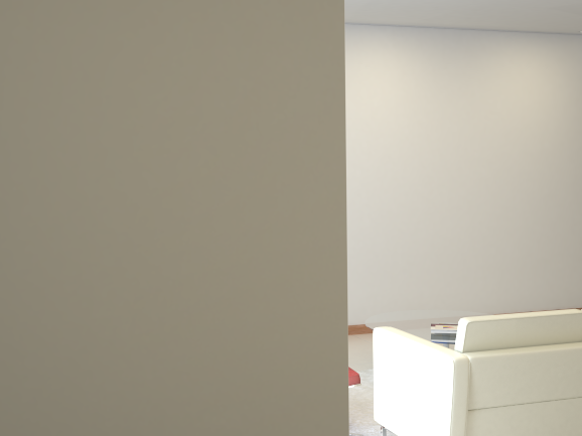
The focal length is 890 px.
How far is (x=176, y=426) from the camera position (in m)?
2.65

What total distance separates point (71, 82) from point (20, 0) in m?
0.26

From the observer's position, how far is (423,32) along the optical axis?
9.35 metres

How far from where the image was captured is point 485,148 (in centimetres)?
969

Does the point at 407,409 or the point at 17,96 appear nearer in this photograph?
the point at 17,96

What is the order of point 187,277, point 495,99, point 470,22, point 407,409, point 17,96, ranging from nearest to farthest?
point 17,96 → point 187,277 → point 407,409 → point 470,22 → point 495,99

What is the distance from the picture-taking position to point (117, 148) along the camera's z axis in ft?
8.33

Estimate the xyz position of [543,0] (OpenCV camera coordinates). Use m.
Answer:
(2.26, -1.95, 7.88)

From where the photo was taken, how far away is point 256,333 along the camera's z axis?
2716mm

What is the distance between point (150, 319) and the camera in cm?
260

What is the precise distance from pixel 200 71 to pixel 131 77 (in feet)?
0.68

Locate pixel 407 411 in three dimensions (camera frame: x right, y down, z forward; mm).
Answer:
(666, 1102, 5235)

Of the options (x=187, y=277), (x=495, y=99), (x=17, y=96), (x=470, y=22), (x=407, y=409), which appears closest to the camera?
(x=17, y=96)

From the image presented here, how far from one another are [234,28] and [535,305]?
8.04 m

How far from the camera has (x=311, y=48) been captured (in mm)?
2725

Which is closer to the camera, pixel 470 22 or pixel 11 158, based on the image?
pixel 11 158

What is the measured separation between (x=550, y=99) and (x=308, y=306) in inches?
310

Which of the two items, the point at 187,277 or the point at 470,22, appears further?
the point at 470,22

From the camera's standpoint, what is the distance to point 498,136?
9.74 m

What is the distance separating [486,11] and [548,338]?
14.2 feet

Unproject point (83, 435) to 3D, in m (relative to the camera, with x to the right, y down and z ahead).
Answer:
(-0.58, 0.61, 2.55)

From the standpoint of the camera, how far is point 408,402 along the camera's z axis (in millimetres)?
5217

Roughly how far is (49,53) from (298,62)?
2.44 ft
